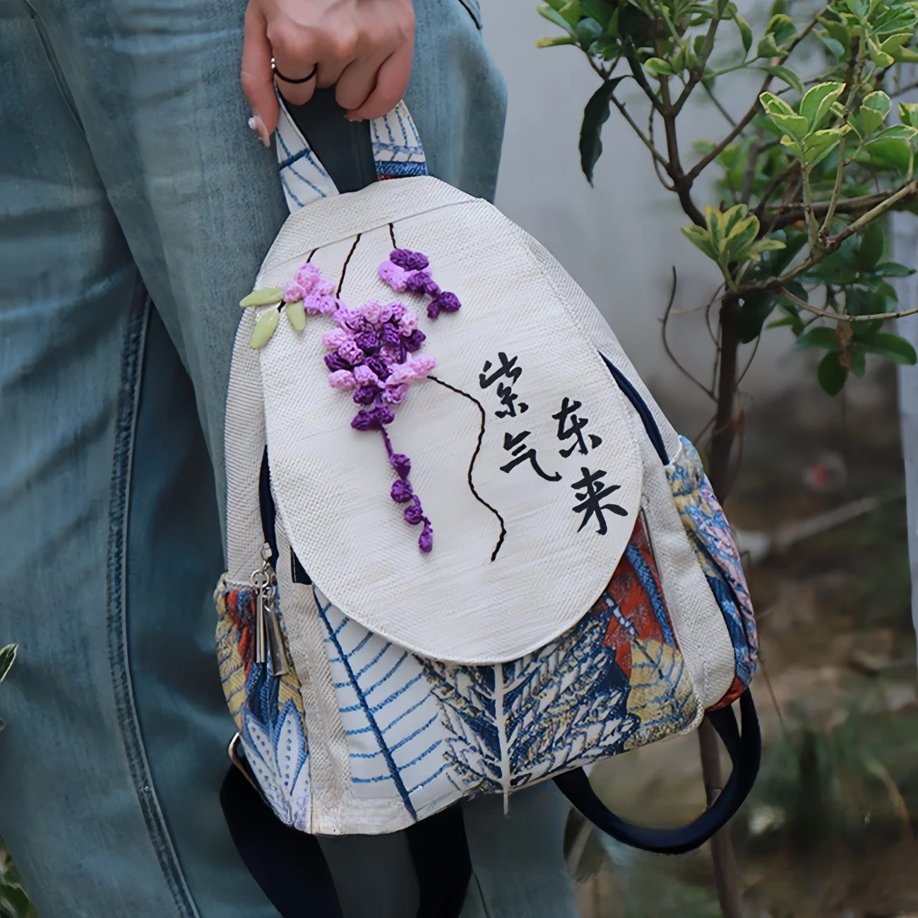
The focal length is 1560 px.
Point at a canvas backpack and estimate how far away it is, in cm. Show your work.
Position in the image: (457, 522)
Opposite edges: (287, 115), (628, 842)
Size in pixels = √((628 − 287)² + (842 − 115)²) = 803 px
Actual size ≈ 38.4 cm
Depth = focal length × actual size ÷ size in pixels = 1560 × 38.4 ÷ 803 = 74.6 cm
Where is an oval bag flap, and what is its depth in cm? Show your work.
Position in the image: (460, 435)
Opposite edges: (376, 186), (515, 655)
Size in pixels = √((515 − 376)² + (655 − 186)²) = 489 px
Actual size ≈ 23.3 cm
Depth = focal length × actual size ÷ size in pixels = 1560 × 23.3 ÷ 489 = 74.3 cm
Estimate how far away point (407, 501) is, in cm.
73.3
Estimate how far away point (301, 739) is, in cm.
76.8
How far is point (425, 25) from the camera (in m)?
0.77
